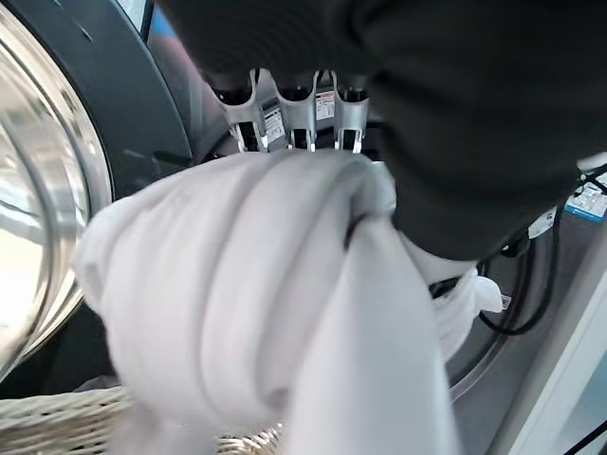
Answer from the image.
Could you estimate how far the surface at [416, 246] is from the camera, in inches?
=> 3.6
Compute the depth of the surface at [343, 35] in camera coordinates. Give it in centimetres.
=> 6.0
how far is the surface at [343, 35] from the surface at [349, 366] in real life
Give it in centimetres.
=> 7.7
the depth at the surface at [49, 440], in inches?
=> 6.3
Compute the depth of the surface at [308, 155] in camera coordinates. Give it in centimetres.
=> 10.2
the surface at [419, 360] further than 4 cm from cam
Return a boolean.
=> True
